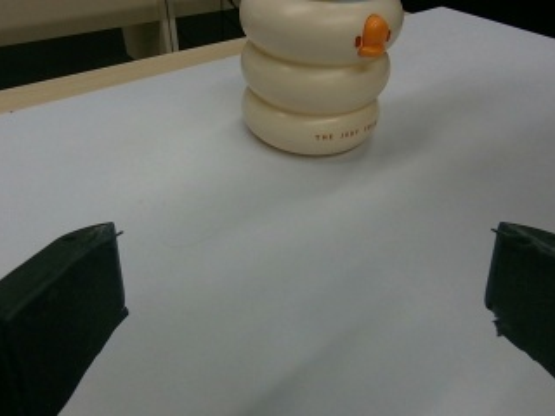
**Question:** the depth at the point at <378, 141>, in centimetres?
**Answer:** About 29.4 cm.

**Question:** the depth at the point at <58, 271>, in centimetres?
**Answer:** About 6.3 cm.

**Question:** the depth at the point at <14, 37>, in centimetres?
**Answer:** About 137.9 cm.

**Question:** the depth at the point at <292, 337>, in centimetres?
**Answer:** About 17.3 cm.

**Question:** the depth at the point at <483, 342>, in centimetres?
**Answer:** About 17.4 cm.

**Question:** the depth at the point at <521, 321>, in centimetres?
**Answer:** About 8.4 cm.

